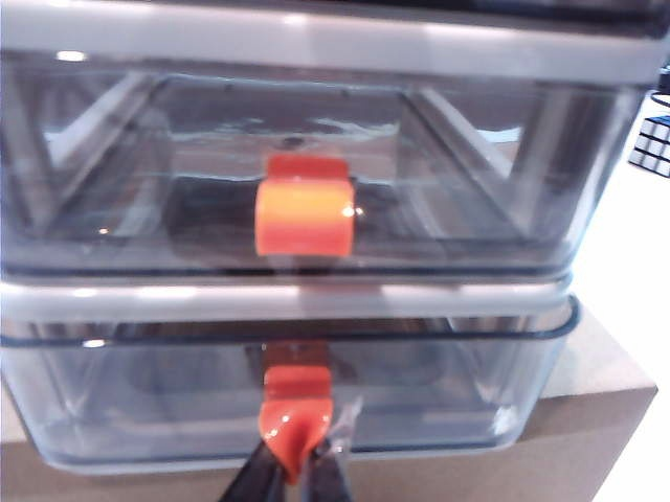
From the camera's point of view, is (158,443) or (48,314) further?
(158,443)

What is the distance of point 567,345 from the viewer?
180mm

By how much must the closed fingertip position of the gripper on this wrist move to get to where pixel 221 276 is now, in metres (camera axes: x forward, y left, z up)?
(0.003, 0.016, 0.033)

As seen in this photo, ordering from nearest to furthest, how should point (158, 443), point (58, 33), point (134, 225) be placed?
1. point (58, 33)
2. point (134, 225)
3. point (158, 443)

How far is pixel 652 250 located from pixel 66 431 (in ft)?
1.62

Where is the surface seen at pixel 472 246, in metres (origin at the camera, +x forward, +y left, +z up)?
(0.110, -0.030, 0.001)

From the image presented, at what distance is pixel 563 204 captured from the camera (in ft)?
0.35

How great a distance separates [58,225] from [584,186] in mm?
109

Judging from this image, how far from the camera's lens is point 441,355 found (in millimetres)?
119

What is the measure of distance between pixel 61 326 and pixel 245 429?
0.161 feet

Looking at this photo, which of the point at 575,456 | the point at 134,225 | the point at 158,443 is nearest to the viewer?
the point at 134,225

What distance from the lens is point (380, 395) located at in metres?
0.12

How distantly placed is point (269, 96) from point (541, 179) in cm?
6.0

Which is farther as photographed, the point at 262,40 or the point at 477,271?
the point at 477,271

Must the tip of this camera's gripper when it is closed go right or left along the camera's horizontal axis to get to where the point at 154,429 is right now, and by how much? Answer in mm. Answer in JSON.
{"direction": "left", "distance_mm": 37}

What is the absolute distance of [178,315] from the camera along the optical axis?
0.314 ft

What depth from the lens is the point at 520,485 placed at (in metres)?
0.18

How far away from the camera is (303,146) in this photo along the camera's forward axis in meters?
0.09

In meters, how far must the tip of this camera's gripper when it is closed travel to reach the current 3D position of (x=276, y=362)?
0.02

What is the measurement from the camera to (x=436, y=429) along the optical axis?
5.04 inches

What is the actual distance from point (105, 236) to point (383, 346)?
0.217ft

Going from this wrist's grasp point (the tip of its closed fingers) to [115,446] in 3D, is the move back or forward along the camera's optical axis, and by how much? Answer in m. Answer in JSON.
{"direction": "forward", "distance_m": 0.023}

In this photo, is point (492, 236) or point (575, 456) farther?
point (575, 456)

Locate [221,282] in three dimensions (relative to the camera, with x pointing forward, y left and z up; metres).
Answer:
(0.096, 0.025, -0.006)

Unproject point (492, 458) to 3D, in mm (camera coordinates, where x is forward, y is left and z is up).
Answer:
(166, -52, -72)

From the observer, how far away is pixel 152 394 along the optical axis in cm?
11.5

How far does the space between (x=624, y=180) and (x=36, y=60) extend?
2.219ft
